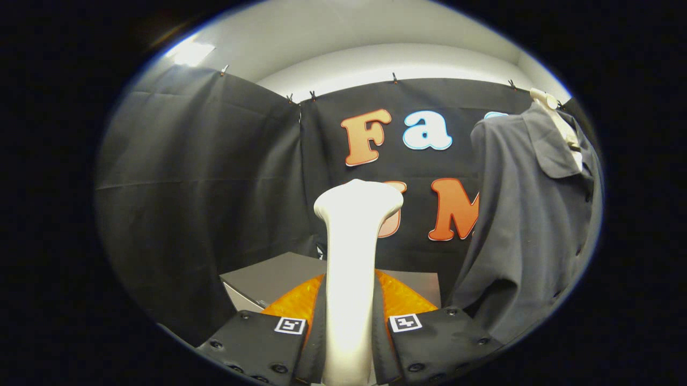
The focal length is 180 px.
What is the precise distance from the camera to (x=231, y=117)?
0.61 metres

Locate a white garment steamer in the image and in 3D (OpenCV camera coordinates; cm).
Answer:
(351, 252), at (0.3, 4.2, 11.8)

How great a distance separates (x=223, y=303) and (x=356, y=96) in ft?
5.00

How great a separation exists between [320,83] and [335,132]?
59.6 centimetres

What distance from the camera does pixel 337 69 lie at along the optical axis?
1.02 m

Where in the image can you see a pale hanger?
[555, 115]

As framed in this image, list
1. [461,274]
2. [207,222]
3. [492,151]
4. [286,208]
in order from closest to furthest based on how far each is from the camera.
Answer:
[492,151] < [461,274] < [207,222] < [286,208]

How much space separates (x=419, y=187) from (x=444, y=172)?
146mm

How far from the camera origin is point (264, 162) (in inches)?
32.74

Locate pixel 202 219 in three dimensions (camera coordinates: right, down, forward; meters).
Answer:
(-0.577, 0.089, 0.521)

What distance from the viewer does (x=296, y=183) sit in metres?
1.04

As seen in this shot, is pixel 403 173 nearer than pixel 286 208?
Yes

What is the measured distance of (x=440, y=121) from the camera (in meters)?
0.71

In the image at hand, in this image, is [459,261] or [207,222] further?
[459,261]

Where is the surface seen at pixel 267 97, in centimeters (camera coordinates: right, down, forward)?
(-48.1, -70.7, 79.7)

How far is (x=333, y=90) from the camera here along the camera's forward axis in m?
1.02

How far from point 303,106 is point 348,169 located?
672 millimetres

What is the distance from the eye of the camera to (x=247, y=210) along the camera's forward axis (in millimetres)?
734

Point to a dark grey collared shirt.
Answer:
[528, 214]

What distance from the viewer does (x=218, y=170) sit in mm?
589
